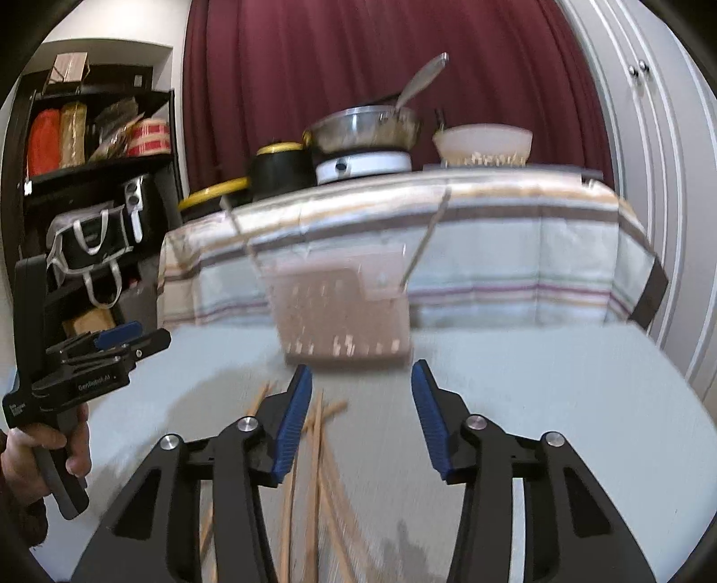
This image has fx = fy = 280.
[request] Which object has the greater depth, the holder at (343, 310) or the loose chopsticks at (318, 449)? Tell me briefly.
[reply] the holder
[request] Which object has the greater depth, the surface at (380, 355) or the surface at (153, 160)? Tell me briefly.
[reply] the surface at (153, 160)
[request] Which object has the greater depth, the surface at (401, 333) or the surface at (351, 460)? Tell me briefly.
[reply] the surface at (401, 333)
[request] Which object has the greater depth, the surface at (366, 161) or the surface at (264, 321)? Tell me briefly.
[reply] the surface at (264, 321)
[request] Give the depth of the surface at (192, 223) relative to the camera. Tell me briefly.
[reply] Approximately 29.2 inches.
